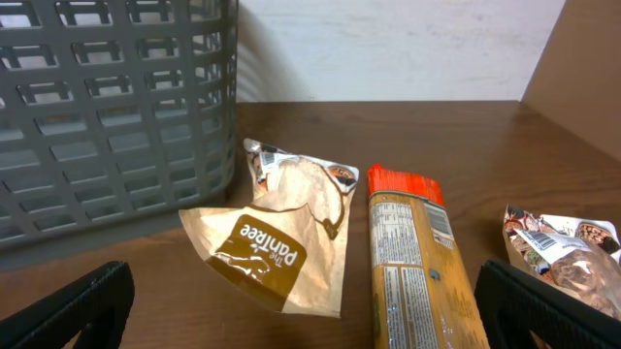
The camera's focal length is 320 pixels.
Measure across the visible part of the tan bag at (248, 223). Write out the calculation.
Actual size ≈ 16.4 cm
Edges: (179, 214), (346, 237)
Size in pixels = √((346 - 179)² + (237 - 214)²) = 169 px
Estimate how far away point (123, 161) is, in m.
0.258
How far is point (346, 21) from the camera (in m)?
0.544
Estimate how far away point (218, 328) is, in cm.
24.7
